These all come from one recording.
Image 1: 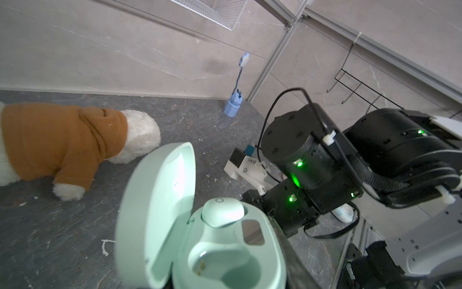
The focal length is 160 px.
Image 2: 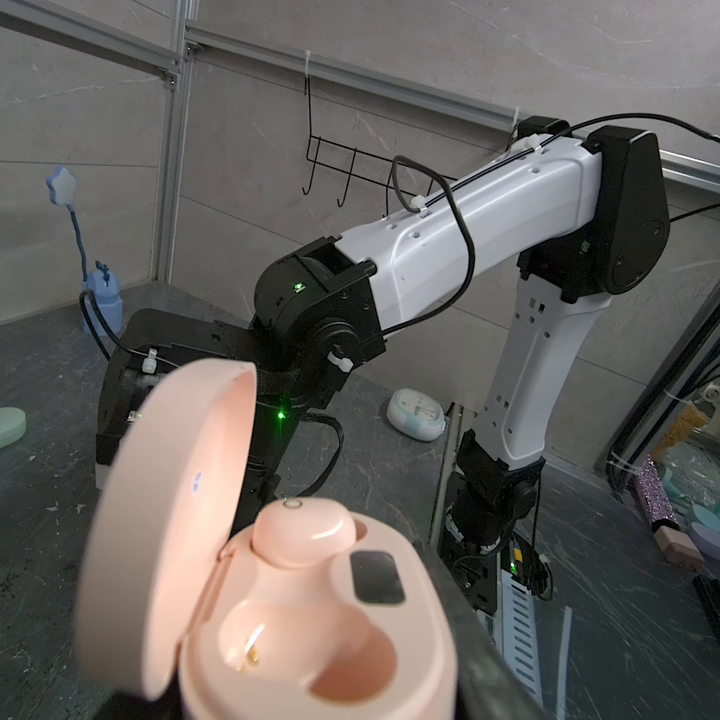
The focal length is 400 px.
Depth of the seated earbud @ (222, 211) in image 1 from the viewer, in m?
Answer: ~0.077 metres
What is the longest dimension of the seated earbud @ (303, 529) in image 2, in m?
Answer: ~0.021 metres
